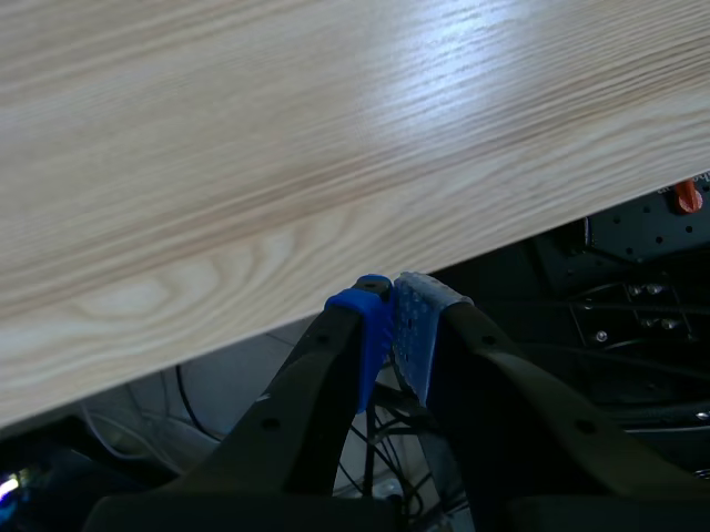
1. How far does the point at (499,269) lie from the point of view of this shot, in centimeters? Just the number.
40.9
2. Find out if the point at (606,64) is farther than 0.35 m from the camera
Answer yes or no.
No
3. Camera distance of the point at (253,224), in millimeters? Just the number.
174
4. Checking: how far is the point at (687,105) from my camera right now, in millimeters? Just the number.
180
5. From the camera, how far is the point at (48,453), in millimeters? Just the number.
778
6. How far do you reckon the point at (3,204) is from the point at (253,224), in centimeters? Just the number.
10.1
